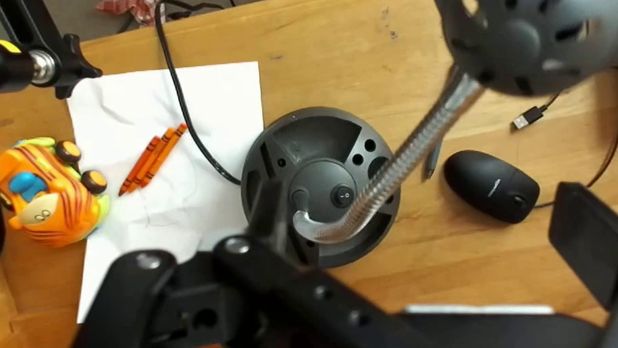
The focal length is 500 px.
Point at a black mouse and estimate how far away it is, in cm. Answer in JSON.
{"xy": [492, 186], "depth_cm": 52.7}
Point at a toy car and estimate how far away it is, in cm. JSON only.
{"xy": [52, 191], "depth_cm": 51.0}
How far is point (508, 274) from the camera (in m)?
0.57
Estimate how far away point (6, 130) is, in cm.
55.7
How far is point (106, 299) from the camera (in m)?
0.10
